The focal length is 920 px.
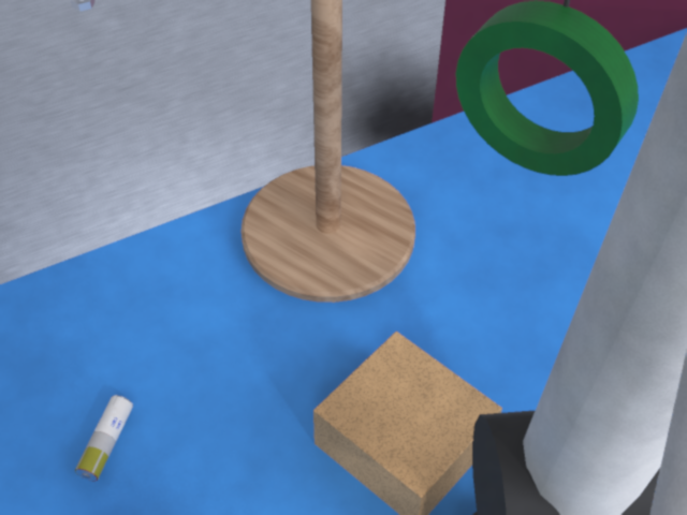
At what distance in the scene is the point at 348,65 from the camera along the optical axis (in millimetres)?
2201

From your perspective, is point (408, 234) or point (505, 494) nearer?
point (505, 494)

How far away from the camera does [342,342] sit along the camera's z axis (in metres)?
0.772

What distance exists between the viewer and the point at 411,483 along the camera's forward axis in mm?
635

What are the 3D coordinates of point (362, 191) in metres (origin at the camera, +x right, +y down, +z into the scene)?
(0.018, -0.062, 0.862)

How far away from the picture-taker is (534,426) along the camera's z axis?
1.487 ft

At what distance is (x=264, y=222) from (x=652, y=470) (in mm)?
483

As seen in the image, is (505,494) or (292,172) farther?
(292,172)

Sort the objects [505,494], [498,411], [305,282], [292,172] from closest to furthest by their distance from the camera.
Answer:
1. [505,494]
2. [498,411]
3. [305,282]
4. [292,172]

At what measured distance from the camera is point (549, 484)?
453mm

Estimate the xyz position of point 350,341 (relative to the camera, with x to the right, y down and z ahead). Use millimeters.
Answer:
(6, 71, 773)

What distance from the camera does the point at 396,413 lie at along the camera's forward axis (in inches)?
26.35

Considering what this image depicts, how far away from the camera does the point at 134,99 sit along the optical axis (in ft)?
6.958

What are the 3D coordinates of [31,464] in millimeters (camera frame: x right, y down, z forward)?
(-237, 157, 701)

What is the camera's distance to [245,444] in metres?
0.712

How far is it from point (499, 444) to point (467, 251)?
1.223ft

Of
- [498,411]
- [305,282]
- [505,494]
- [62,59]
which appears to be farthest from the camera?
[62,59]

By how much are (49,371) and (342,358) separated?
0.240 metres

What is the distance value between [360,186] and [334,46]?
21.7 centimetres

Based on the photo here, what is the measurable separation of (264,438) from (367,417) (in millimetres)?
96

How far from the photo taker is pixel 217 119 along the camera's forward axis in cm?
208.0

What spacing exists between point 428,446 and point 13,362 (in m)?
0.352
